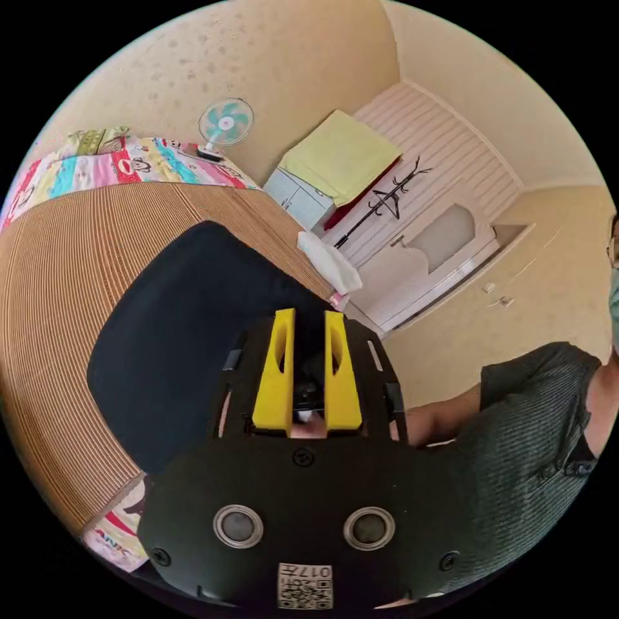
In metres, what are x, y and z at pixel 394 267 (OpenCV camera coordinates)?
(1.132, -0.658, 2.288)

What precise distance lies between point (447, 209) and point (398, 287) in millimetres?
1291

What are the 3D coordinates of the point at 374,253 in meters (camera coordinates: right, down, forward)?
(0.844, -0.845, 2.301)

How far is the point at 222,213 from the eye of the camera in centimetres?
61.4

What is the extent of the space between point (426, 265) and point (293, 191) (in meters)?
1.974

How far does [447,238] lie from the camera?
1827mm

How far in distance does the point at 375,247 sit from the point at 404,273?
53.3 centimetres

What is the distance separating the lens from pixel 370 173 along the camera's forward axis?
1.705 m

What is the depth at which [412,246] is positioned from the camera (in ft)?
6.789

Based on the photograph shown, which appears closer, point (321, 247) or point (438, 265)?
point (321, 247)

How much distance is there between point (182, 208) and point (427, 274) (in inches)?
103.91

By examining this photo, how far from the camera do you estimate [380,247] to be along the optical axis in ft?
7.348

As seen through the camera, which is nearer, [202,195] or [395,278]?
[202,195]

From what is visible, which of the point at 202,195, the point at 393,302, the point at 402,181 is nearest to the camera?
the point at 202,195

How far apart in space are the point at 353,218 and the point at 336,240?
1.257 feet

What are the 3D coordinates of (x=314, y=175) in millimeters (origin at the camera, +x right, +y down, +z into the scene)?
(35, -1692, 1810)

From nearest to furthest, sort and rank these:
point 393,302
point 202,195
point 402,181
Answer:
point 202,195 → point 402,181 → point 393,302

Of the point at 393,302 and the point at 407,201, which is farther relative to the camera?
the point at 393,302

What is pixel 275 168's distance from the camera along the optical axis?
1929mm

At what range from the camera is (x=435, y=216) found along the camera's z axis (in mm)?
1778

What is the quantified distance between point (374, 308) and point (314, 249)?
6.779 feet

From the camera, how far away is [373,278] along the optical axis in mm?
2461

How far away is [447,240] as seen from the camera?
1.836m
